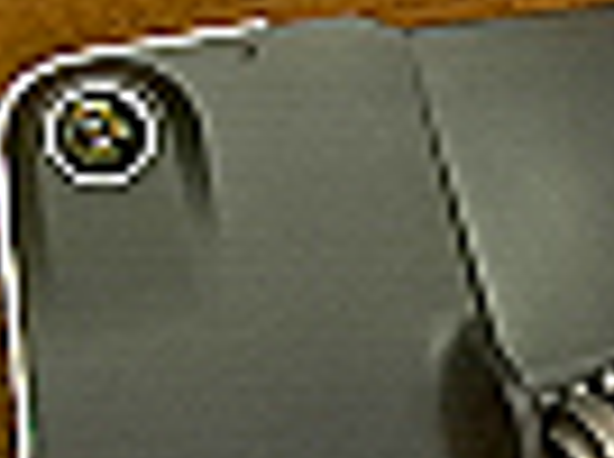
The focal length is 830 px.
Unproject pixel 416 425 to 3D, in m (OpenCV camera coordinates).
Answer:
(0.056, 0.100, 0.419)

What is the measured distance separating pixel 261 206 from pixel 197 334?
75mm

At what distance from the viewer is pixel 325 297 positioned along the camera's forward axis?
1.449ft

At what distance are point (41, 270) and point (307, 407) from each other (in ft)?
0.488

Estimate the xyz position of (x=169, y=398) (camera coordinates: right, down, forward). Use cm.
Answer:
(-6.5, 8.3, 42.9)

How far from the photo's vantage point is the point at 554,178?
49.7cm

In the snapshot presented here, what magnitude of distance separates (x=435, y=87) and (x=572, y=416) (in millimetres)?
236

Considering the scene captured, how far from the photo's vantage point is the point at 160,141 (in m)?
0.458

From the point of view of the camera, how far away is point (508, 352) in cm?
45.4

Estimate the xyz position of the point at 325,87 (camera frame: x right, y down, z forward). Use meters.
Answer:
(0.011, -0.081, 0.477)

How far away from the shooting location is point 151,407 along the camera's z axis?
42.8cm

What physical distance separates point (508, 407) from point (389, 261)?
9.9 centimetres

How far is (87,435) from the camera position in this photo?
42.4 cm

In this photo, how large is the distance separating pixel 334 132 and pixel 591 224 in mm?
166

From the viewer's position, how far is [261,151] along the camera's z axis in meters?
0.464

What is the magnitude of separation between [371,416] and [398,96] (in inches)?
7.14

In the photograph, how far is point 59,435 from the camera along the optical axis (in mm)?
424

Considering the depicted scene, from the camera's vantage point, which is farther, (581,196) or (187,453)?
(581,196)

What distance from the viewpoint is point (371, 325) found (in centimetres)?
43.7
